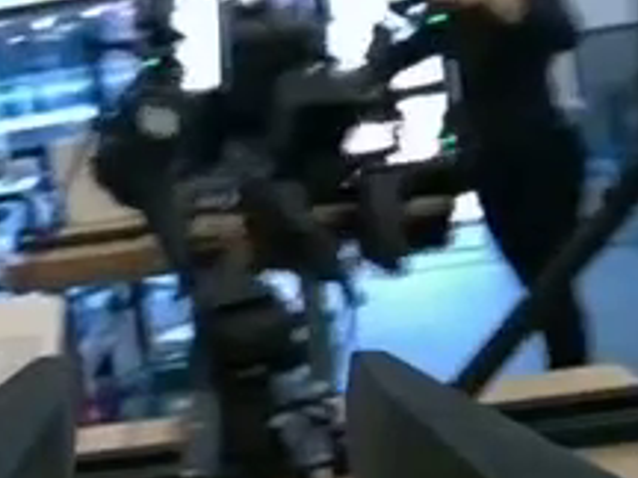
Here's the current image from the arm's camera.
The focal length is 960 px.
For this image, determine the depth of the point at (x=217, y=476). [millimetres]
820
What's the range from the camera to the point at (x=1, y=364) in millimetres?
626
Estimate depth: the point at (x=208, y=405). [millimetres]
906
How far is the point at (x=98, y=39) to the point at (x=217, y=476) in millimetres?
3980
Compute the depth of the point at (x=128, y=346) in camera coordinates. [millimetres]
3224
From the camera, how far is the point at (x=426, y=202) in millimetres?
648
